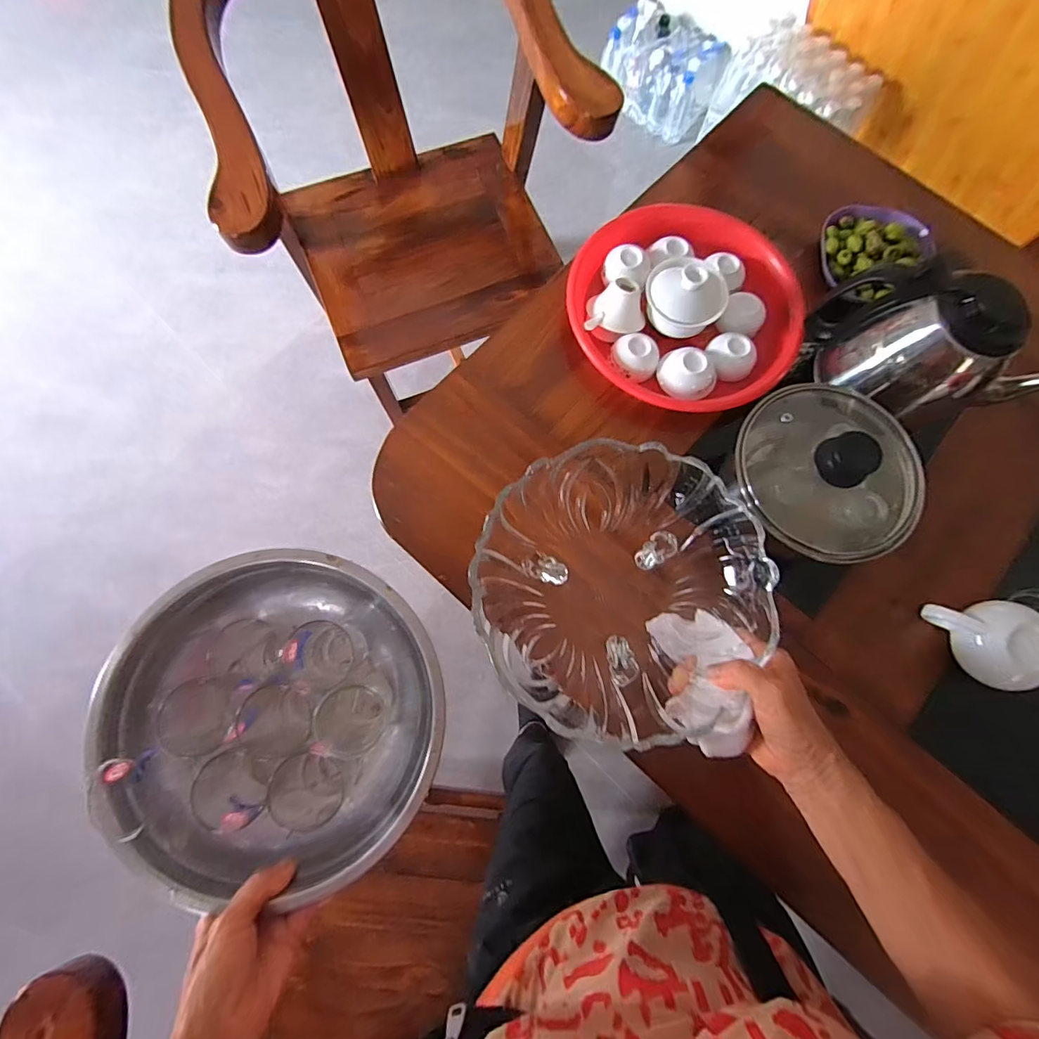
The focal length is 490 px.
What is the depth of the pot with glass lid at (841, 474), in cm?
45.2
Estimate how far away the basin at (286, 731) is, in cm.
40.5
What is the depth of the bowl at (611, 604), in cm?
42.4
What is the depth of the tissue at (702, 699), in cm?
39.7
